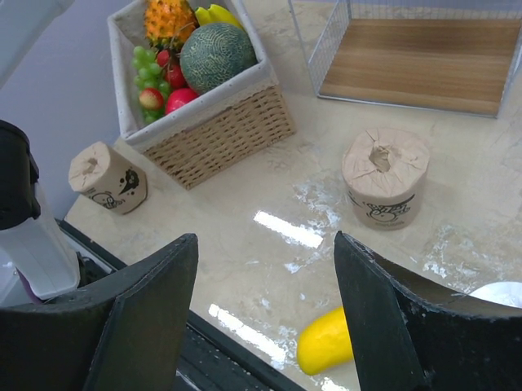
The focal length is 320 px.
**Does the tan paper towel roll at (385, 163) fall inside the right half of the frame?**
Yes

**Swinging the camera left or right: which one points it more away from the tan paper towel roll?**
Left

